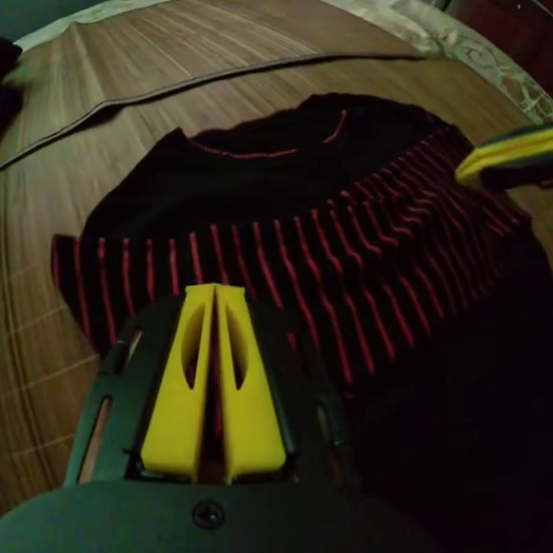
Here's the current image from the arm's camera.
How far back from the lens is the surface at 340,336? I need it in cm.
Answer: 22.9 centimetres.
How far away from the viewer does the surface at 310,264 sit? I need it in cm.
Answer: 25.3 centimetres.
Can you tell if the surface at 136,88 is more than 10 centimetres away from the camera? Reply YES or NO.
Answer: YES.
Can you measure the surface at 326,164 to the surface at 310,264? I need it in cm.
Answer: 13.6 centimetres.
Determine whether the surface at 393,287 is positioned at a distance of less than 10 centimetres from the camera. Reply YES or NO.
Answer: NO.
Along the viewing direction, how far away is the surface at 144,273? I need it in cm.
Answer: 21.9 centimetres.
